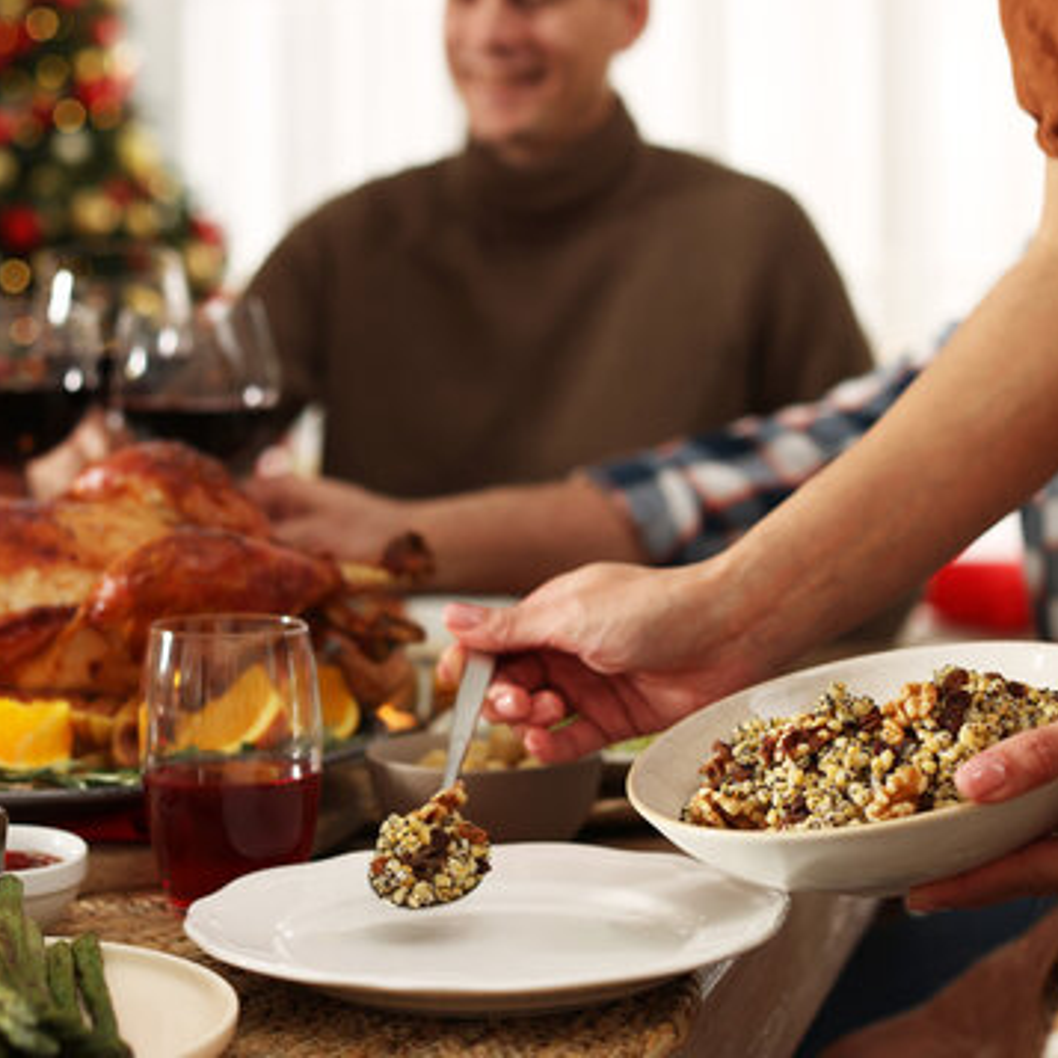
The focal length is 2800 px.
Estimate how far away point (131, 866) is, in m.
1.36
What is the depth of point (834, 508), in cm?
141.0
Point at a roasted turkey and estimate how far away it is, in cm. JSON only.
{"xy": [69, 597], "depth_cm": 149.7}
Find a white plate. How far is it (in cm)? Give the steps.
Location: (487, 932)
Endpoints: (191, 937), (777, 920)
Size in the image = sqrt((777 - 191)**2 + (937 - 920)**2) = 586 px
Physical size ~ 24.7 cm
Depth = focal length * physical size / size in the image = 2800 * 24.7 / 586 = 118.0 cm
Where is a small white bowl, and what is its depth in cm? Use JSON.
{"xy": [866, 843], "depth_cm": 114.3}
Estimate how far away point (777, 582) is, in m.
1.42
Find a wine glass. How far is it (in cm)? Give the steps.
Location: (229, 748)
Endpoints: (214, 890), (238, 614)
Size in the image = sqrt((238 - 214)**2 + (890 - 614)**2) = 277 px
Physical size ~ 12.8 cm
Depth = focal length * physical size / size in the image = 2800 * 12.8 / 277 = 129.4 cm
